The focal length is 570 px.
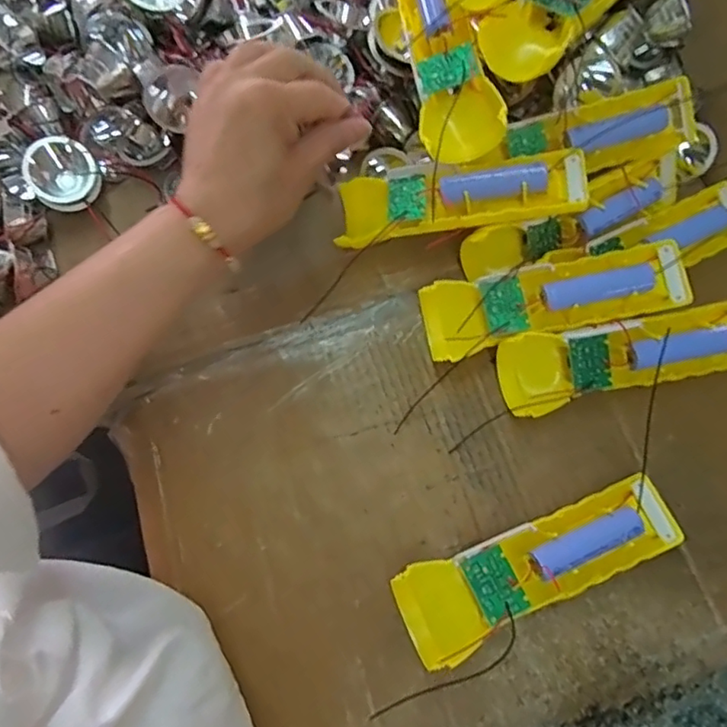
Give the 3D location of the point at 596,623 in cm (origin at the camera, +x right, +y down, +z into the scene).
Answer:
(13.0, 14.5, 31.7)

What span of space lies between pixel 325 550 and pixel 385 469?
0.198 feet

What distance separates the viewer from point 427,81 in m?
0.35

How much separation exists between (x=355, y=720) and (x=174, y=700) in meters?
0.11

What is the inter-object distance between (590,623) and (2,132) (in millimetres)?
496

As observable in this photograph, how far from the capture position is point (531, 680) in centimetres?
30.9

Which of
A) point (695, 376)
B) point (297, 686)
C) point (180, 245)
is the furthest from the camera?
point (695, 376)

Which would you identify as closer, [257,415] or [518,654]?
[518,654]

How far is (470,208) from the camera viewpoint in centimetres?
35.4

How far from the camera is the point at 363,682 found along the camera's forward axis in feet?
1.03

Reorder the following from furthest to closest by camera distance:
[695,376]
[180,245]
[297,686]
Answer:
[695,376] → [297,686] → [180,245]

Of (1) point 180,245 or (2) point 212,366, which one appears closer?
(1) point 180,245

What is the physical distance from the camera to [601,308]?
350 millimetres

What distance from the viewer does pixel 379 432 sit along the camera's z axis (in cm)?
36.2

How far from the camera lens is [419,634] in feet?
0.98

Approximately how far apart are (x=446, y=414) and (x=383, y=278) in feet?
0.34

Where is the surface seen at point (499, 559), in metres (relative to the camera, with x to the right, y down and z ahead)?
(0.074, 0.107, 0.311)

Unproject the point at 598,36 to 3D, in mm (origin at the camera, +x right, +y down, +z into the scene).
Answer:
(151, -209, 365)

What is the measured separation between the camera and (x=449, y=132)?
1.162 feet

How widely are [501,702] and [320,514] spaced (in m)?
0.14

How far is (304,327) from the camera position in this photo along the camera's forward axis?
1.256 ft

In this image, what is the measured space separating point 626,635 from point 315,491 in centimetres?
19.2

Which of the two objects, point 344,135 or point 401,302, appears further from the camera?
point 401,302
